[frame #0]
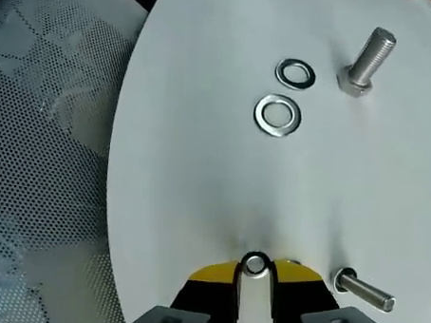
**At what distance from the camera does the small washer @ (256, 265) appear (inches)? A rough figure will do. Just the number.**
5

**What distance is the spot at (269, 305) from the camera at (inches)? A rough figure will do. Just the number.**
4

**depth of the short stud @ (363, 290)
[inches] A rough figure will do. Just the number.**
3

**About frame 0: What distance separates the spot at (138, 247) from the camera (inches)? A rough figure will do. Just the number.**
5

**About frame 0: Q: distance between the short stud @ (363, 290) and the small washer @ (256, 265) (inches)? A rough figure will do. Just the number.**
3

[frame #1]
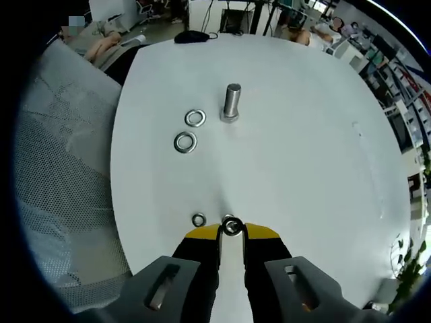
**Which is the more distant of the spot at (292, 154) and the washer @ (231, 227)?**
spot at (292, 154)

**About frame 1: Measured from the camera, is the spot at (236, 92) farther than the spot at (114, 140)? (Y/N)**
N.

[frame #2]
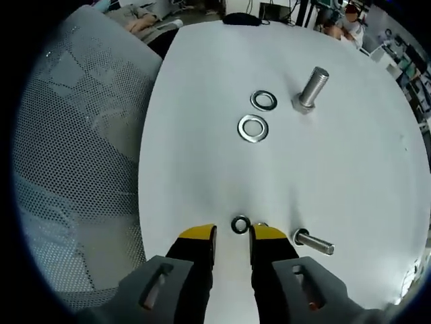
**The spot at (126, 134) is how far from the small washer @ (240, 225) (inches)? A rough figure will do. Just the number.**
8

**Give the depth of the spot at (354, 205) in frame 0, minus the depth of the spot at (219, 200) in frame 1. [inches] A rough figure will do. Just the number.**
-3

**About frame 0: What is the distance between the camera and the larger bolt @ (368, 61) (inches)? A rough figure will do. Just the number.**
4

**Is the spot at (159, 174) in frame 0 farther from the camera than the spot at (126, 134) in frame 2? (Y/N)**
N.

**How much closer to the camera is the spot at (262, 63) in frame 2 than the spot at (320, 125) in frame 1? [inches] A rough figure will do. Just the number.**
2

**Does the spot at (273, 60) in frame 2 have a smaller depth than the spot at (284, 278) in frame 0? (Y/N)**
N.

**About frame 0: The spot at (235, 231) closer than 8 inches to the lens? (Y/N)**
Y.

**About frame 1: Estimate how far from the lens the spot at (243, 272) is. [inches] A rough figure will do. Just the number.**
6

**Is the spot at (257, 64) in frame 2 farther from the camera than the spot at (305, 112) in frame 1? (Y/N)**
N.

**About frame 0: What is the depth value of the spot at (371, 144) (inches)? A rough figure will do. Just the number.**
5

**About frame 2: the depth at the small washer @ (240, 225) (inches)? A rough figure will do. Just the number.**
5

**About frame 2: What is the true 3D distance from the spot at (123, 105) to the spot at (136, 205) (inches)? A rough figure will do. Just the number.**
6

